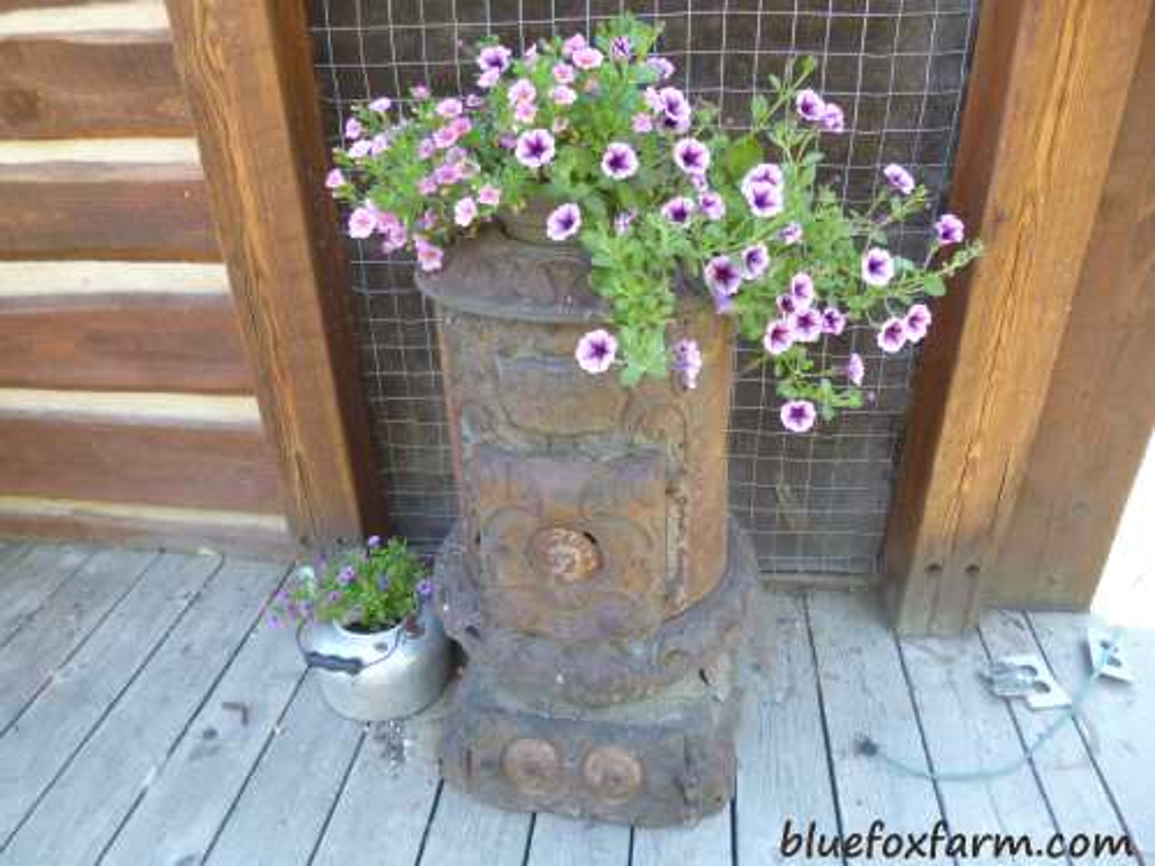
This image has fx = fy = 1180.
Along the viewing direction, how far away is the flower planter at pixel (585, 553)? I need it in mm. 1499 millimeters
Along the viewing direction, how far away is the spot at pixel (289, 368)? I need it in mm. 1941 millimeters
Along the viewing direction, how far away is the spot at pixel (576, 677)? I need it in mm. 1581 millimeters
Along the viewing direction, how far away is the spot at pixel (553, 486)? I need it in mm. 1467 millimeters
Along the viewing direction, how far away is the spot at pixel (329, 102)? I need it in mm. 1822 millimeters
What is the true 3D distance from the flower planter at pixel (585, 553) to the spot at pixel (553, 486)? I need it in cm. 10.1 centimeters
